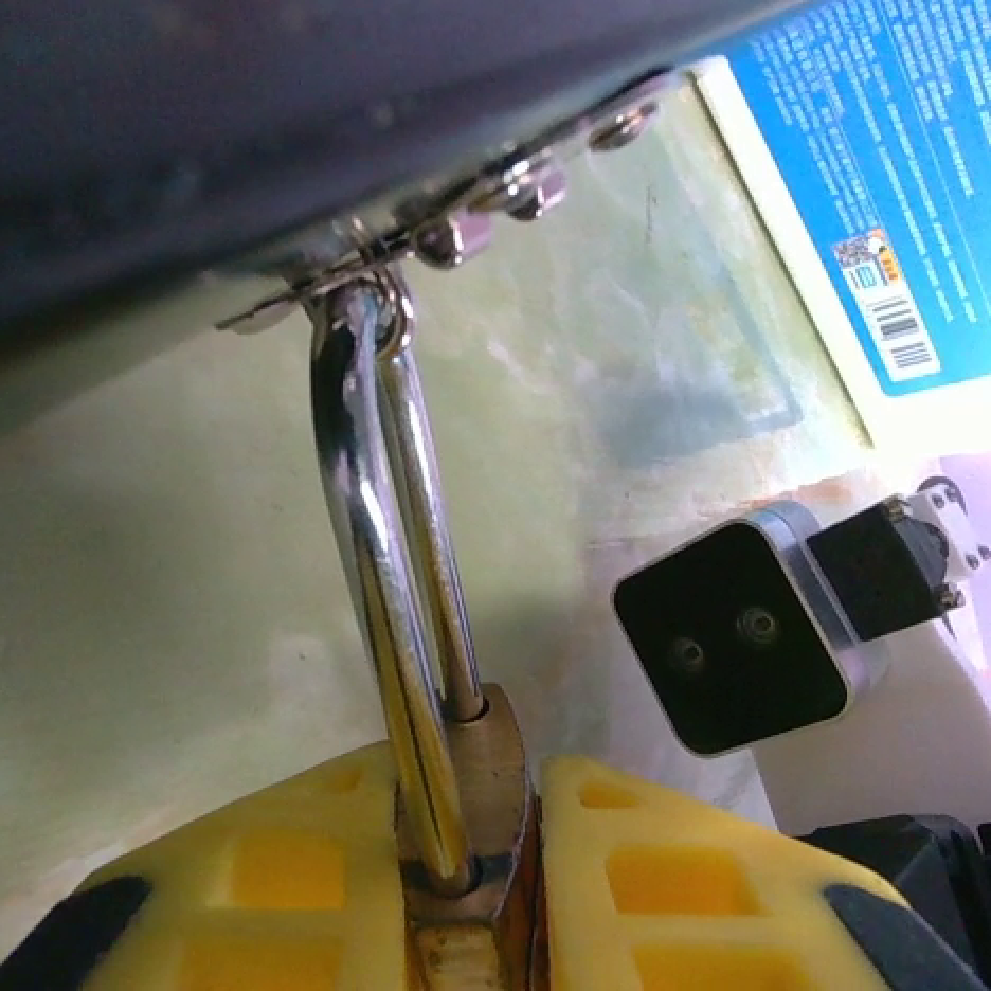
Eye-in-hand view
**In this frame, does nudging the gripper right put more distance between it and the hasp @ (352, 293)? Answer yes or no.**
yes

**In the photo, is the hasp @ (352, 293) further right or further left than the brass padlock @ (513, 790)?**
left

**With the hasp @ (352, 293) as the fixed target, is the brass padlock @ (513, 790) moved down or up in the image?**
up

